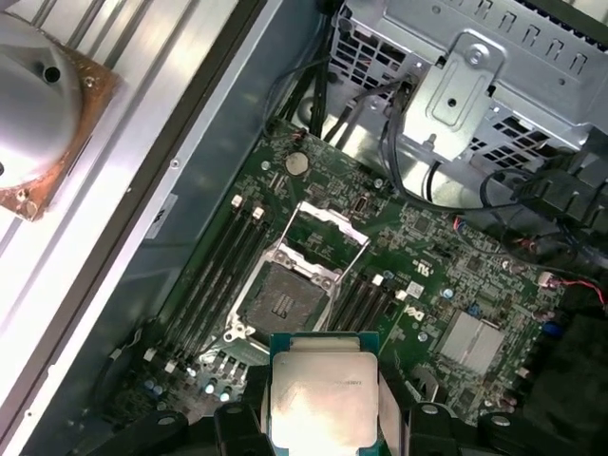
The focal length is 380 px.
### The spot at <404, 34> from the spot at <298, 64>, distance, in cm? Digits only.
10.0

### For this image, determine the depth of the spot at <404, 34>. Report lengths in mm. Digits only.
257

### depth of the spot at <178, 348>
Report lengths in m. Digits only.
0.324

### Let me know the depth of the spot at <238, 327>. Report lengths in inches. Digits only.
12.7

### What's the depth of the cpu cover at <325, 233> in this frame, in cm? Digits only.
33.2

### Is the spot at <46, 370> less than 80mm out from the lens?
no

